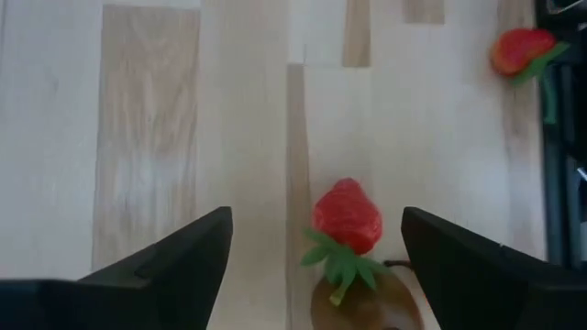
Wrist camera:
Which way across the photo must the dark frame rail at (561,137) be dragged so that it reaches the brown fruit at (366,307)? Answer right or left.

left

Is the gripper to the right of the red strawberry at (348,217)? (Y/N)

N

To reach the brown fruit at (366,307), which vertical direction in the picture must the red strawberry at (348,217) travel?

down

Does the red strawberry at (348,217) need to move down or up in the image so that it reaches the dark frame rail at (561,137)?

up

